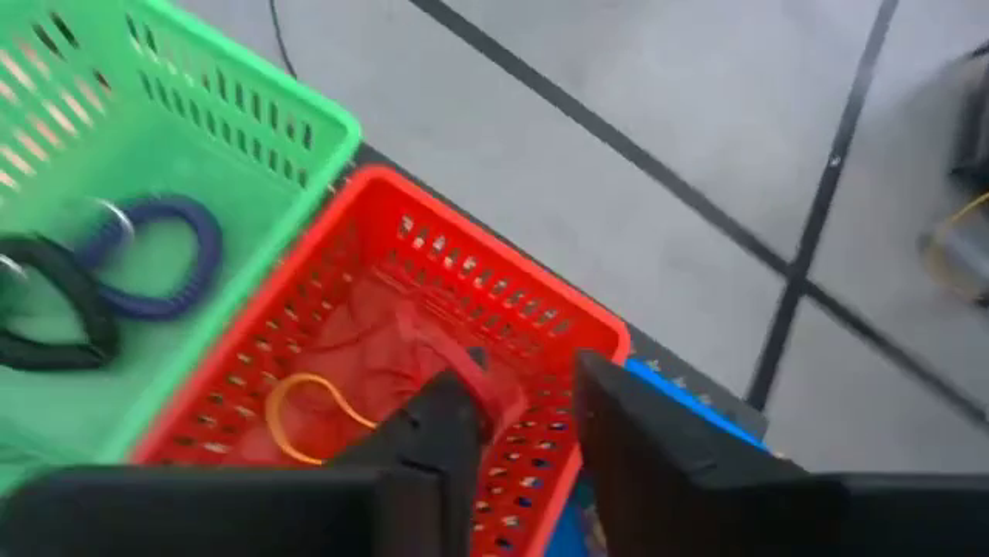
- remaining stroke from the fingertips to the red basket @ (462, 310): 10 cm
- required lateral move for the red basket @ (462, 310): Left
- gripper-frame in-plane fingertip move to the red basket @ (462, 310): Left: 2 cm, then down: 3 cm
